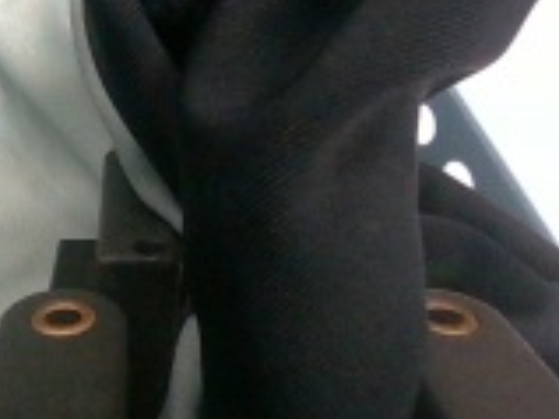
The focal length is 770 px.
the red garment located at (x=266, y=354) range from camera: no red garment visible
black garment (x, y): (x=307, y=103)
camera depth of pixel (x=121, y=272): 8 cm
